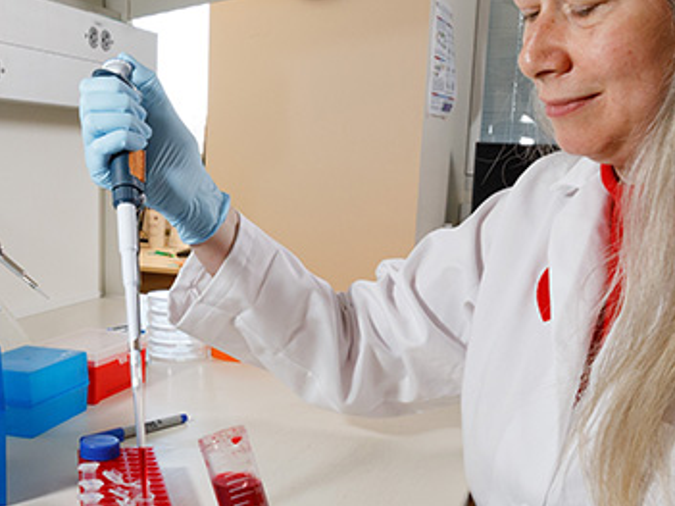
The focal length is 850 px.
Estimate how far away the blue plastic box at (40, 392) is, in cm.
99.1
